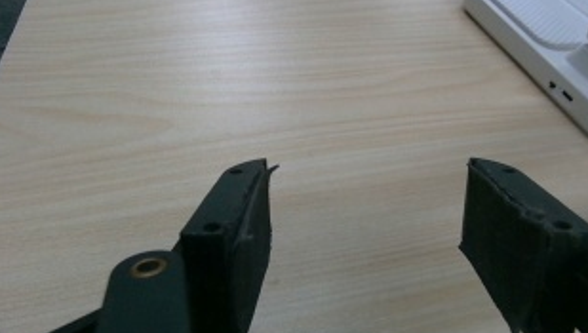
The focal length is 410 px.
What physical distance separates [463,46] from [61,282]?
261 millimetres

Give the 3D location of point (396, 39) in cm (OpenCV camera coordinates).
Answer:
(7.0, -8.6, 27.2)

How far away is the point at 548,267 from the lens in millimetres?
67

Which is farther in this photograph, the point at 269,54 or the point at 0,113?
the point at 269,54

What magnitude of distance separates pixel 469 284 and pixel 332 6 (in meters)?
0.218

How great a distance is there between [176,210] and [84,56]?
120mm

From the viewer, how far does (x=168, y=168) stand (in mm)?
186

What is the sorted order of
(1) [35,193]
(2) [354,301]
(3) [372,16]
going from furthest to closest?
1. (3) [372,16]
2. (1) [35,193]
3. (2) [354,301]

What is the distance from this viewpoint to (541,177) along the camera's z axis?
7.70 inches

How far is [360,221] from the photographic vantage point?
0.568ft

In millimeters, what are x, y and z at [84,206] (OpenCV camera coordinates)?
(-81, 16, 171)

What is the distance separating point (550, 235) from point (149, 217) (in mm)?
144

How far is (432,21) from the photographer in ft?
0.959

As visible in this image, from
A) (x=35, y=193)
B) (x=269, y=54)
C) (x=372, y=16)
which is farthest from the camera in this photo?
(x=372, y=16)

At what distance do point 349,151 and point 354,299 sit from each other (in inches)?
2.96

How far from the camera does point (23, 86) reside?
0.216 meters

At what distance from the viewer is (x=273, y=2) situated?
0.293m

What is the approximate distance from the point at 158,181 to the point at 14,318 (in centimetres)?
6.6

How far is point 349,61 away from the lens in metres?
0.250

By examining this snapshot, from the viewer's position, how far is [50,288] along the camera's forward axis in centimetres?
14.9

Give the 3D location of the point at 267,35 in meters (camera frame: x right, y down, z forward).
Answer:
(-0.016, -0.083, 0.263)

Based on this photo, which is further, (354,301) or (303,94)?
(303,94)

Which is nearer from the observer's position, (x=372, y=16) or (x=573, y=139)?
(x=573, y=139)
